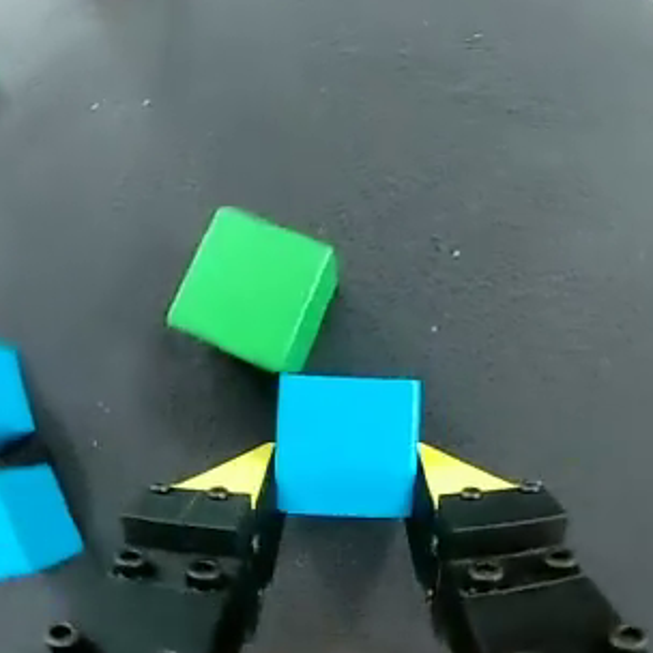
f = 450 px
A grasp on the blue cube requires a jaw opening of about 3.0 centimeters.
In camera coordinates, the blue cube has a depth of 8.9 centimeters.
